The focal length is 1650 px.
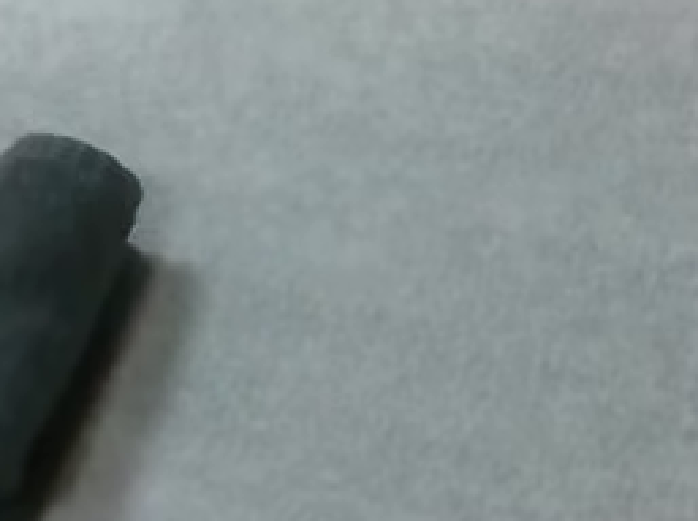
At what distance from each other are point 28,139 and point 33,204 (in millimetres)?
40

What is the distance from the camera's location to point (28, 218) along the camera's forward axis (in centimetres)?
66.8

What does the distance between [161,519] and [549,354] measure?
0.160 metres

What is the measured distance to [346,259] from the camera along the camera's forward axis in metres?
0.659

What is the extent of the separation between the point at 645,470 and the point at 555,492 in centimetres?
3.2

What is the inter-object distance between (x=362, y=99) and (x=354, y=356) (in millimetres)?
130

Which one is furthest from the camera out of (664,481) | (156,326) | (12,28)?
(12,28)

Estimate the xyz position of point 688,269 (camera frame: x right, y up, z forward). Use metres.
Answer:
(0.121, -0.003, 0.582)

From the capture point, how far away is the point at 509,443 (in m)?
0.575

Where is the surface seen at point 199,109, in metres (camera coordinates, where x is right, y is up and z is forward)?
(-0.065, 0.066, 0.747)

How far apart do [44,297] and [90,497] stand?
82 mm

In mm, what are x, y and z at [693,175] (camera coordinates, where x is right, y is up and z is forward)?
(127, 32, 605)

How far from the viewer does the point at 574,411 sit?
571 millimetres

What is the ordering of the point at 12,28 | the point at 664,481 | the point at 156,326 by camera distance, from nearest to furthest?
the point at 664,481 < the point at 156,326 < the point at 12,28

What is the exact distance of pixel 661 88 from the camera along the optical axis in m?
0.636

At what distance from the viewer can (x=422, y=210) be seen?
65.5cm

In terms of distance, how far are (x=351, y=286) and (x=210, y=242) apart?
0.252ft

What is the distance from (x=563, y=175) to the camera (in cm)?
63.4

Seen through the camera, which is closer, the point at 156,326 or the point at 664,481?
the point at 664,481

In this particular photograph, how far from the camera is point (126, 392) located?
0.670m

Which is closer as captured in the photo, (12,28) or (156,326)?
(156,326)

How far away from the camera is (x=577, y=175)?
24.84 inches
